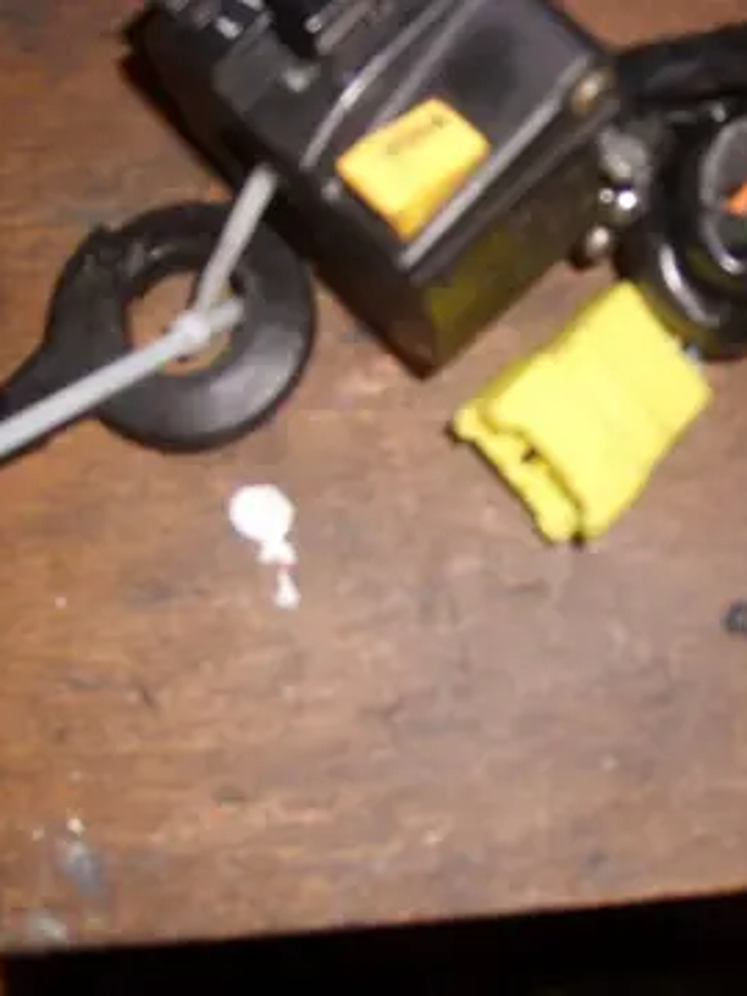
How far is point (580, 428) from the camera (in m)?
0.243
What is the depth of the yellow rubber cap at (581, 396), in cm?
25.0
